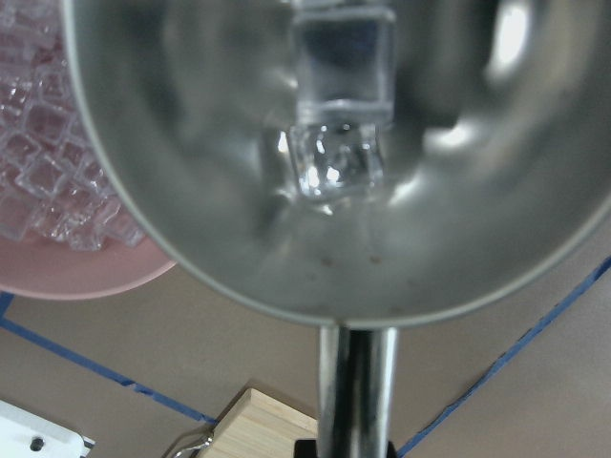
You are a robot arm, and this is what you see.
Tell me the distance between the camera and point (x=460, y=381). Use centimeters. Leave out the unit.
Answer:
42.4
How far does point (x=567, y=73) lie from the point of view of this shot in centimeters? Leave out the unit.
Answer:
11.1
As seen in the photo, which lies farther from the camera: point (x=185, y=164) or point (x=12, y=93)?
Answer:
point (x=12, y=93)
When you look at this picture and think about how far things are from the camera, which would you say is nearer, point (x=527, y=190) or point (x=582, y=289)?
Answer:
point (x=527, y=190)
what is distance of point (x=214, y=444) to the camera
Use centimeters. Leave out the unit.
Answer:
40.9
What is the direct line distance between point (x=460, y=381) and point (x=12, y=93) in centimeters? Leave out the unit.
Answer:
42.3
Tell me the distance between point (x=214, y=444) and point (x=185, y=164). Use centimeters. Leave out the unit.
Answer:
37.4
